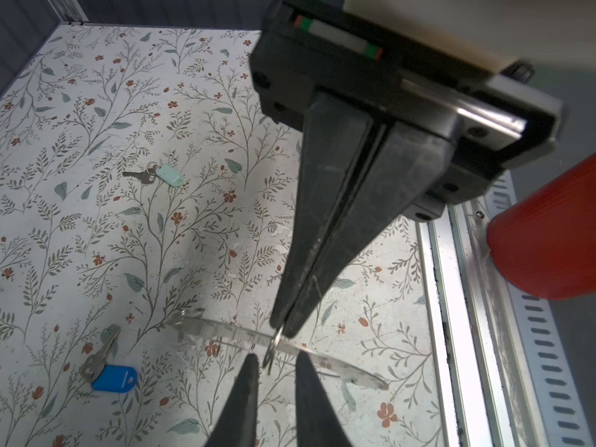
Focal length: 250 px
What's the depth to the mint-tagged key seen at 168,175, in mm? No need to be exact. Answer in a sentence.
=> The mint-tagged key seen at 168,175 is at a depth of 350 millimetres.
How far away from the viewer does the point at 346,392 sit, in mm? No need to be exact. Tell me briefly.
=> The point at 346,392 is at a depth of 257 millimetres.
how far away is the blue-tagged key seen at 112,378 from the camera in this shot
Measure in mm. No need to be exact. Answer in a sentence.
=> The blue-tagged key seen at 112,378 appears at a camera distance of 243 millimetres.
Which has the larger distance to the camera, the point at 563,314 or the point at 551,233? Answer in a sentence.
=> Of the point at 563,314 and the point at 551,233, the one with the larger depth is the point at 563,314.
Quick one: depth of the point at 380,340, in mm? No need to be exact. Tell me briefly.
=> The scene depth at the point at 380,340 is 279 millimetres.
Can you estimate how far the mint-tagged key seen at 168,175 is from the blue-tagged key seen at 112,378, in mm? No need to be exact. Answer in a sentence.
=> The blue-tagged key seen at 112,378 and the mint-tagged key seen at 168,175 sit about 241 millimetres from each other.
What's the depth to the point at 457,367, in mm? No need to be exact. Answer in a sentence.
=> Measured from the camera, the point at 457,367 is 275 millimetres away.
